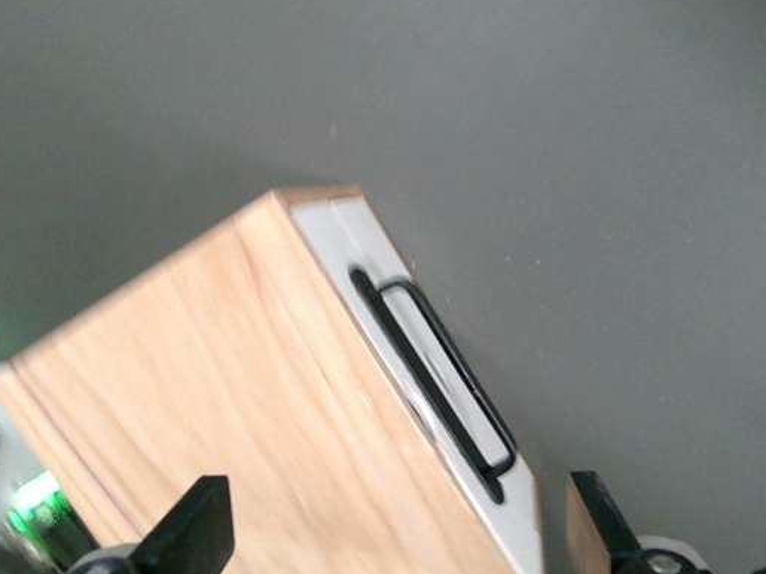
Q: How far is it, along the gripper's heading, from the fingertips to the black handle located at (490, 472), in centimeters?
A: 25.3 cm from the fingertips.
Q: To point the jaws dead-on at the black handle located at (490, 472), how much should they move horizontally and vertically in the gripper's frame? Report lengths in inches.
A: The gripper should go 1.9 in right and 3.6 in down.
